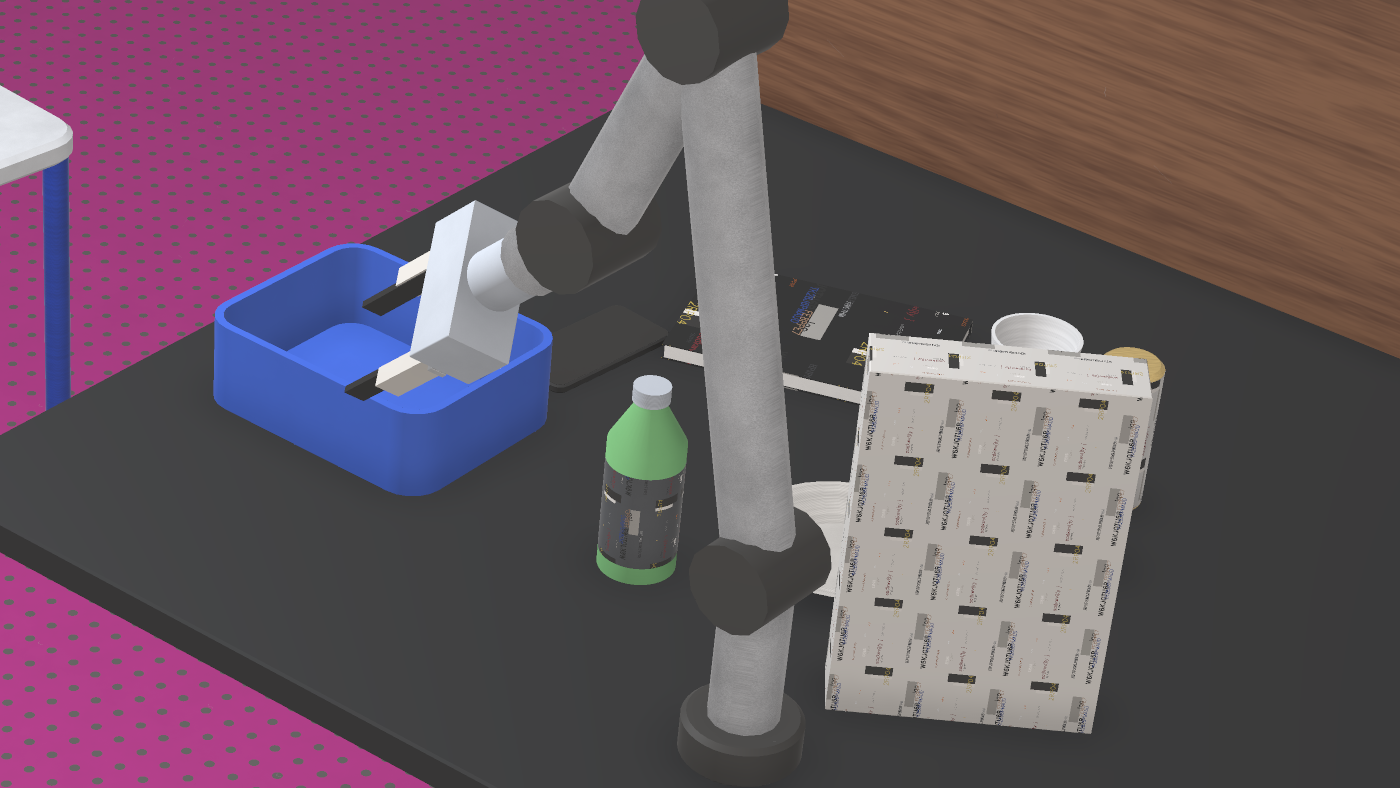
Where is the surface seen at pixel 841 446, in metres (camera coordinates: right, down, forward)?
(0.119, 0.044, 2.884)

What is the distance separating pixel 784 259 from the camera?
3152 mm

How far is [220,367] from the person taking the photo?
2.833 metres

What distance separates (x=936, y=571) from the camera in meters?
2.496

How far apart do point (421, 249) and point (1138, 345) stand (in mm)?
654

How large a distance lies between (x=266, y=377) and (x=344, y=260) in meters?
0.182

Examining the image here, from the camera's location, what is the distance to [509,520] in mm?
2744

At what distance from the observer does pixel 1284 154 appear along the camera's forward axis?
3085mm

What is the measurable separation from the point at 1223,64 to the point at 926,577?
2.595 feet

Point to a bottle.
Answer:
[643, 488]

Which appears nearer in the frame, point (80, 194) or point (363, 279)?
point (363, 279)

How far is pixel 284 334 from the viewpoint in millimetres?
2918

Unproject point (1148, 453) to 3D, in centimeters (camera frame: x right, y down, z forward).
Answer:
(36.9, 4.9, 281.2)

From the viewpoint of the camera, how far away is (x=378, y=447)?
2751mm

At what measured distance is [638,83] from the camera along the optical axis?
7.511ft

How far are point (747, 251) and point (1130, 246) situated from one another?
0.994 m

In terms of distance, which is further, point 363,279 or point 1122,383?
point 363,279

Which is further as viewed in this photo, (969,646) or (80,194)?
(80,194)
